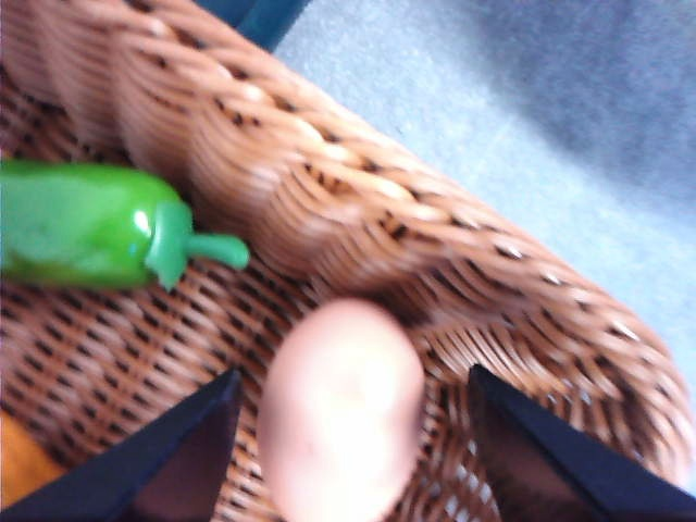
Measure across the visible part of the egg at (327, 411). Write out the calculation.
Real span ≈ 4.1 cm
Endpoints: (259, 411), (419, 411)
Apparent span = 419 - 259 = 160 px
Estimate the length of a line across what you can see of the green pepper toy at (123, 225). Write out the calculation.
Real span ≈ 2.9 cm
Endpoints: (121, 289), (126, 168)
Apparent span = sqrt((126 - 121)^2 + (289 - 168)^2) = 121 px
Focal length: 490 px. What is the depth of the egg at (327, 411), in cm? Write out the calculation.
Distance from the camera = focal length * real span / apparent span = 490 * 4.1 / 160 = 12.6 cm
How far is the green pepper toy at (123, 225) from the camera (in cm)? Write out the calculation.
Distance from the camera = focal length * real span / apparent span = 490 * 2.9 / 121 = 11.7 cm
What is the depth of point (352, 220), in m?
0.114
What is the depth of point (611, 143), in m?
0.174
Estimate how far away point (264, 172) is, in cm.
11.5
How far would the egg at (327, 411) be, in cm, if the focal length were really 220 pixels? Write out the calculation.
Distance from the camera = focal length * real span / apparent span = 220 * 4.1 / 160 = 5.6 cm
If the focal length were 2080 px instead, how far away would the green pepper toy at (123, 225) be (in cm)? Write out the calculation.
Distance from the camera = focal length * real span / apparent span = 2080 * 2.9 / 121 = 49.9 cm
